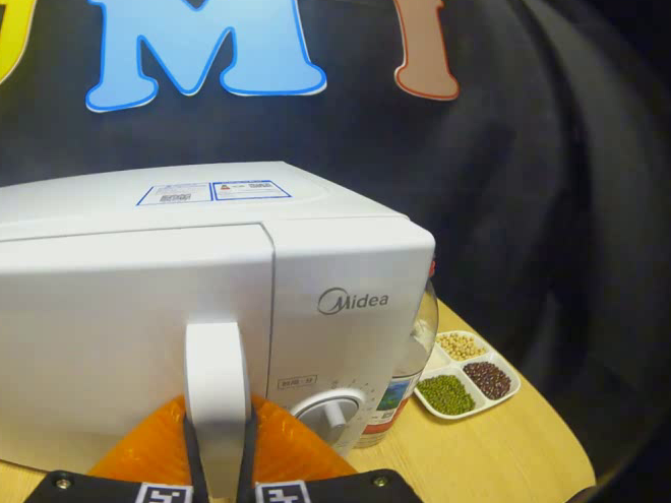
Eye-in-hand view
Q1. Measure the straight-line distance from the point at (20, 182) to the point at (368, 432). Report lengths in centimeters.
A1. Close to 60.0 centimeters.

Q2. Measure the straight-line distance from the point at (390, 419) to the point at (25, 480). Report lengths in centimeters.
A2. Close to 31.2 centimeters.

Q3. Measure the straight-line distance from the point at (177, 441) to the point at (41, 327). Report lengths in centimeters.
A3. Close to 6.9 centimeters.

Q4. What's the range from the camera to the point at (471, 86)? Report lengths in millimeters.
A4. It's roughly 486 millimeters from the lens.

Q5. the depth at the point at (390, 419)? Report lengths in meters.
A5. The depth is 0.235 meters.

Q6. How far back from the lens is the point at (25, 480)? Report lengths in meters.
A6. Its depth is about 0.112 meters.

